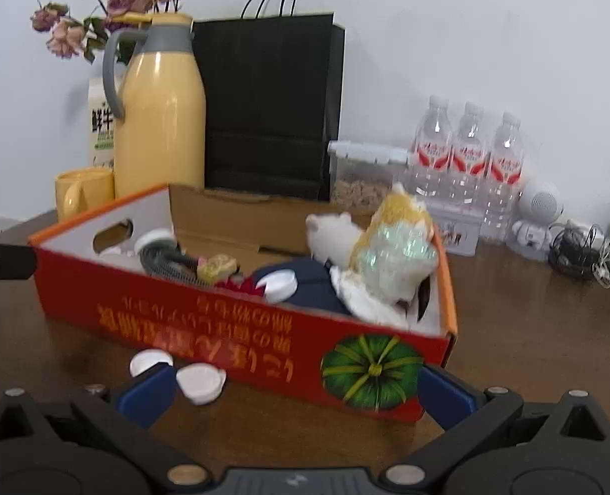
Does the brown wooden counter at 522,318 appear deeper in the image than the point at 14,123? No.
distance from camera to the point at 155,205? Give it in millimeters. About 431mm from the camera.
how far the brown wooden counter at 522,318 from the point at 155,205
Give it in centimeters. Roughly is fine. About 45cm apart.
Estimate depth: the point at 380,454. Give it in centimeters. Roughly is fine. I'd estimate 19cm.
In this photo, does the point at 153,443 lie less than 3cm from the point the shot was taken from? No.
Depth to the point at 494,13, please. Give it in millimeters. That's 493mm.
